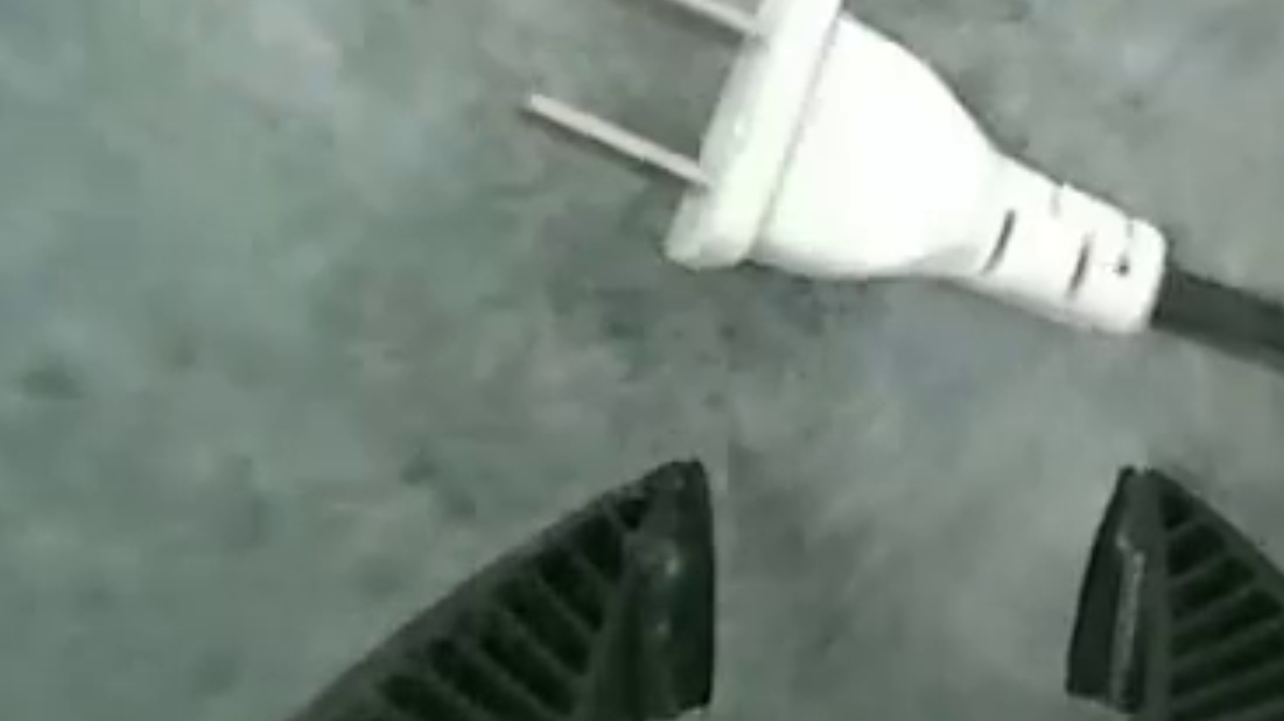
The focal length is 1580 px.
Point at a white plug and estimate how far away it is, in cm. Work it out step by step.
Position in the image: (837, 162)
Edge pixels: (830, 277), (868, 28)
Size in the image = sqrt((868 - 830)^2 + (277 - 28)^2) = 252 px
Physical size: about 2.2 cm
Distance from the camera = focal length * physical size / size in the image = 1580 * 2.2 / 252 = 13.8 cm
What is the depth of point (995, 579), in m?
0.15
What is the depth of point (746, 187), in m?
0.14
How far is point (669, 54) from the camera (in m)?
0.15
